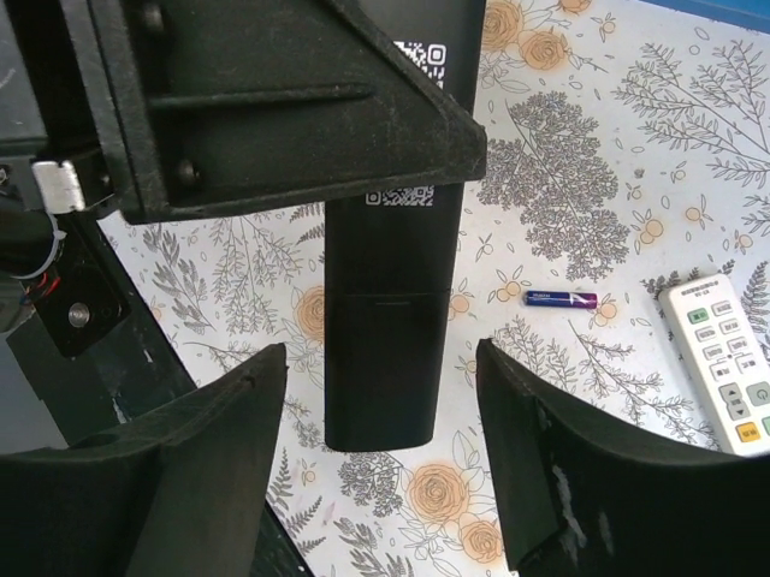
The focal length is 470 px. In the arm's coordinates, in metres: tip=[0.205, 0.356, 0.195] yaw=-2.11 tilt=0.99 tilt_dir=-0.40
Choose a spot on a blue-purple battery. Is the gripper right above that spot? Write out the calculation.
Blue-purple battery: at (535, 297)
Going straight down, the gripper lands at: (381, 354)
Gap right in the picture: about 0.062 m
Gap up in the picture: about 0.033 m
Picture right, in the arm's axes = (cos(yaw), sin(yaw)) = (cos(-2.11), sin(-2.11)) = (-0.513, -0.858)
Picture up, in the arm's axes = (-sin(yaw), cos(yaw)) = (0.858, -0.513)
Move = gap right * picture right + gap up * picture up = 0.062 * (-0.513, -0.858) + 0.033 * (0.858, -0.513) = (-0.003, -0.070) m
New position = tip + move = (0.205, 0.356) + (-0.003, -0.070) = (0.202, 0.286) m
Length of the move = sqrt((-0.003)^2 + (-0.070)^2) = 0.070 m
Lined up (within 0.02 m)? 0.070 >= 0.02, so no
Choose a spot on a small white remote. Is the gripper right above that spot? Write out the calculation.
Small white remote: at (710, 325)
Going straight down, the gripper lands at: (381, 354)
Gap right in the picture: about 0.159 m
Gap up in the picture: about 0.013 m
Picture right, in the arm's axes = (cos(yaw), sin(yaw)) = (cos(-2.11), sin(-2.11)) = (-0.513, -0.858)
Picture up, in the arm's axes = (-sin(yaw), cos(yaw)) = (0.858, -0.513)
Move = gap right * picture right + gap up * picture up = 0.159 * (-0.513, -0.858) + 0.013 * (0.858, -0.513) = (-0.070, -0.143) m
New position = tip + move = (0.205, 0.356) + (-0.070, -0.143) = (0.135, 0.213) m
Length of the move = sqrt((-0.070)^2 + (-0.143)^2) = 0.159 m
Lined up (within 0.02 m)? 0.159 >= 0.02, so no
